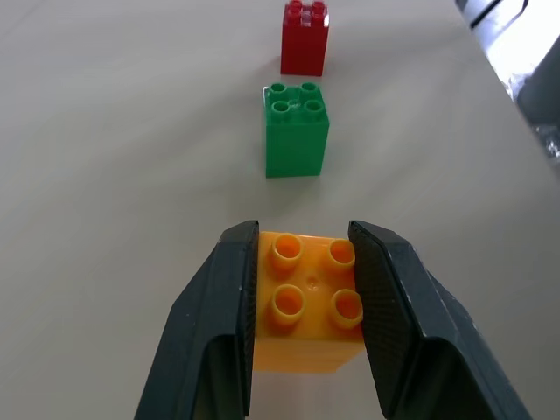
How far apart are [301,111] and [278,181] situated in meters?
0.040

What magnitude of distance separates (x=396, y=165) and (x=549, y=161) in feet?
0.300

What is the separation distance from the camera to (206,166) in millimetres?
197

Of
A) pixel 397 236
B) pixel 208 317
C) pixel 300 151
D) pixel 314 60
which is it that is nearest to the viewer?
pixel 208 317

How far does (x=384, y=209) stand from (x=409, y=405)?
0.394 feet

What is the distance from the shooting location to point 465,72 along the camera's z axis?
0.835 feet

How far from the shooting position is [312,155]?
0.179 meters

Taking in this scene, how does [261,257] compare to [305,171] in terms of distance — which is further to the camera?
[305,171]

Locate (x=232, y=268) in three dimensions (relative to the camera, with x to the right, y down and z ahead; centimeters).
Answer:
(-1.0, 1.2, 7.1)

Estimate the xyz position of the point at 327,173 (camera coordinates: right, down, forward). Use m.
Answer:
(0.026, -0.021, 0.191)

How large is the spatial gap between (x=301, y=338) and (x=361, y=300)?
1.7 cm

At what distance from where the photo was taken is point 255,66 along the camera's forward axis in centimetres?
26.2

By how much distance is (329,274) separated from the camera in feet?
0.297

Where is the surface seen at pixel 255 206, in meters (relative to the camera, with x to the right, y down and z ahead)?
(-0.013, -0.003, 0.179)

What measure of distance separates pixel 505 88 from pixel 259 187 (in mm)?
195

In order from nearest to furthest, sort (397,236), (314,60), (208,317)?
(208,317), (397,236), (314,60)

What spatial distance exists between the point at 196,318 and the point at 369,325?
4.0cm

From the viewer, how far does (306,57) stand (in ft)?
0.799

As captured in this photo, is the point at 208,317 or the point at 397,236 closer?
the point at 208,317

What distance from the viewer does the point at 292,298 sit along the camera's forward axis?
0.275 ft

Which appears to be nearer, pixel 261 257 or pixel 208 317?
pixel 208 317

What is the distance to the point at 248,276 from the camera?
2.78 inches

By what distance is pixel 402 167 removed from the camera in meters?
0.193
